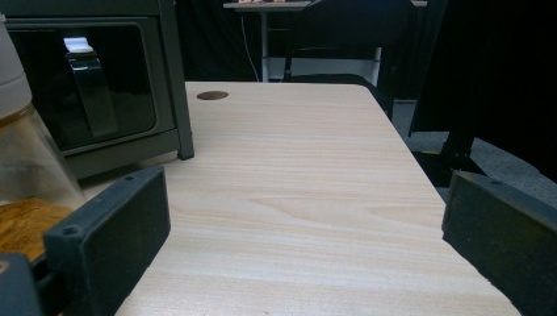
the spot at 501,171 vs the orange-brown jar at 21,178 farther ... the spot at 501,171
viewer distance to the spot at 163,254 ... 11 cm
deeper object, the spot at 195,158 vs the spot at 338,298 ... the spot at 195,158
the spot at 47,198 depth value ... 7 cm
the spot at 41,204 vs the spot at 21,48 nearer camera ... the spot at 41,204
